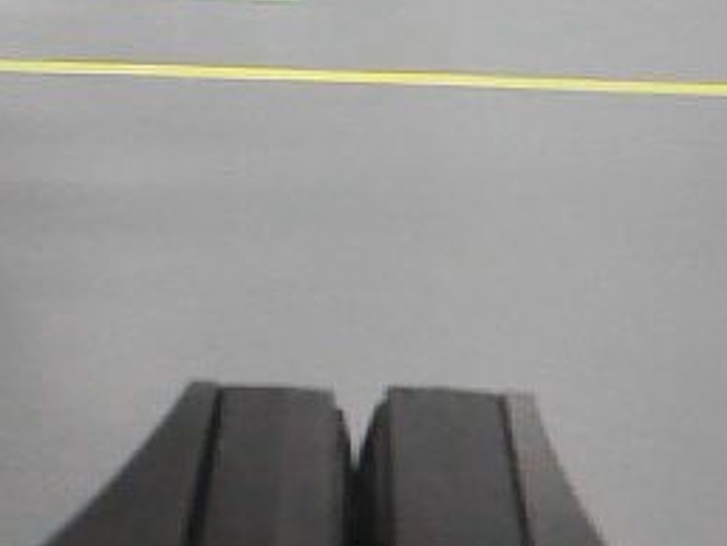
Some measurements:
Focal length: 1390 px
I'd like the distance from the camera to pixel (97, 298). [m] Roughly 1.92 m
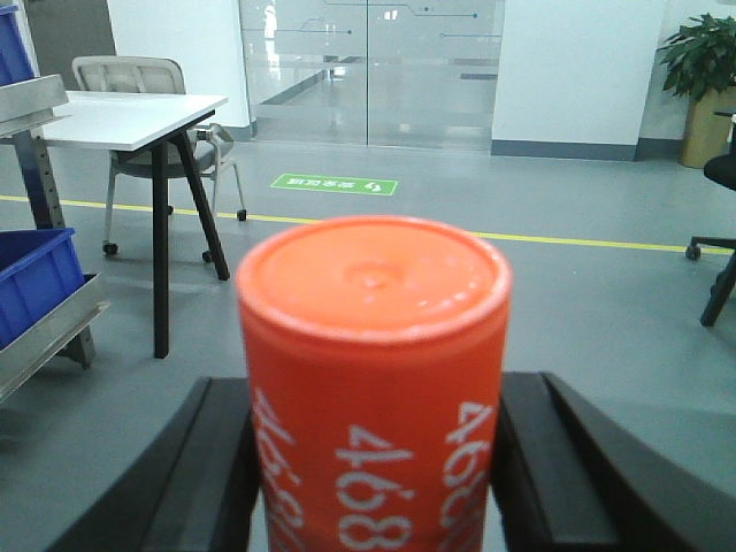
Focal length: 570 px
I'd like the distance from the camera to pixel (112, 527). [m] Roughly 0.07 m
